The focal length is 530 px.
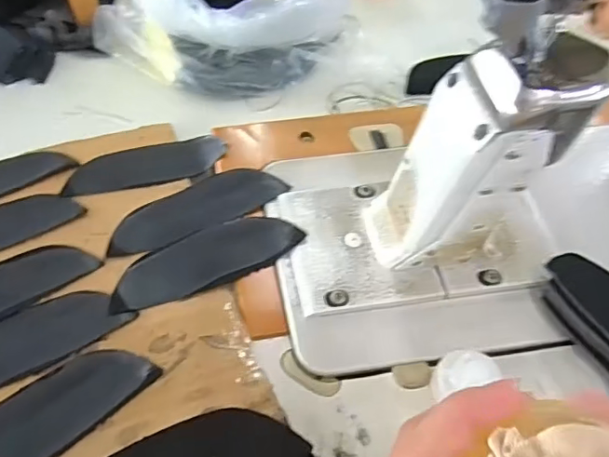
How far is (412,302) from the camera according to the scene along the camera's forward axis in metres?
0.386

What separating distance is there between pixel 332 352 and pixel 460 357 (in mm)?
79

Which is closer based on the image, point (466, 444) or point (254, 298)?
point (466, 444)

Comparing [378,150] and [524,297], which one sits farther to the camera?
[378,150]

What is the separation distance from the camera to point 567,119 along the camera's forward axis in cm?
27.5

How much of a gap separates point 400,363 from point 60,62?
1.510ft

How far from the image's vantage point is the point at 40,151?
0.452m

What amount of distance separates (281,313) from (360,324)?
2.15 inches

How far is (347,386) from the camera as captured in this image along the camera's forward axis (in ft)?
1.180

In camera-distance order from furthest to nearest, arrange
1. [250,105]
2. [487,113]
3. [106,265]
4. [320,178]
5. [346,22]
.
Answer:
[346,22] > [250,105] > [320,178] > [106,265] > [487,113]

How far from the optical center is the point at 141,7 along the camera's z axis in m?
0.511

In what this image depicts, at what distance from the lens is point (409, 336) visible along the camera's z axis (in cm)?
37.6

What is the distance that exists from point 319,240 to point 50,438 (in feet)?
0.717

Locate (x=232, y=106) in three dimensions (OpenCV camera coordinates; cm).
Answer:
(-7.3, -12.3, 51.9)

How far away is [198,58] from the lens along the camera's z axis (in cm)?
52.5

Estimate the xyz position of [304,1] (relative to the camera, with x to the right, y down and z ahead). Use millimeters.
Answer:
(0, -223, 506)

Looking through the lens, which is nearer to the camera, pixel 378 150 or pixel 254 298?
pixel 254 298

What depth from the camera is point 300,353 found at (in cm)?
36.8

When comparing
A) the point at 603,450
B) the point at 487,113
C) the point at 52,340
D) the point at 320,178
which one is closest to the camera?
the point at 603,450

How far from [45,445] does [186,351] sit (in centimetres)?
9.9

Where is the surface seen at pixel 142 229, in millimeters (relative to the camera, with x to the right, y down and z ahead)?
(-128, 1, 410)

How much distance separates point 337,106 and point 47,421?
38.2 cm

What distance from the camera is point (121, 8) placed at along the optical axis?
52.6 cm
